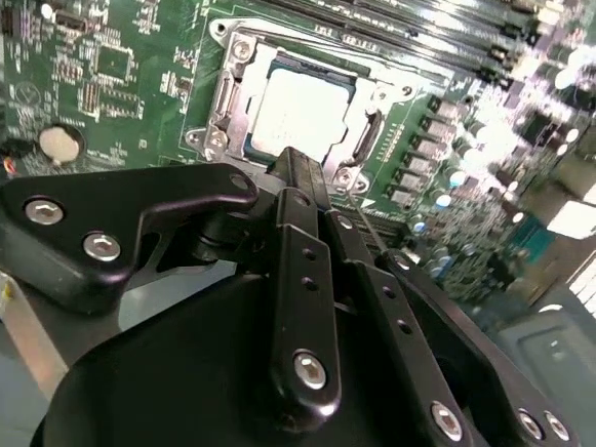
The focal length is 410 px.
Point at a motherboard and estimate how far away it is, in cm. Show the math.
Location: (430, 77)
Edges: (7, 128), (589, 128)
Span in the image = 589 − 7 = 582 px
Physical span ≈ 30.4 cm
Distance from the camera = focal length × physical span / span in the image = 410 × 30.4 / 582 = 21.4 cm
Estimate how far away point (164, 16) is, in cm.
18.4
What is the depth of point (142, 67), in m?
0.196
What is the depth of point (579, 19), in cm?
18.3
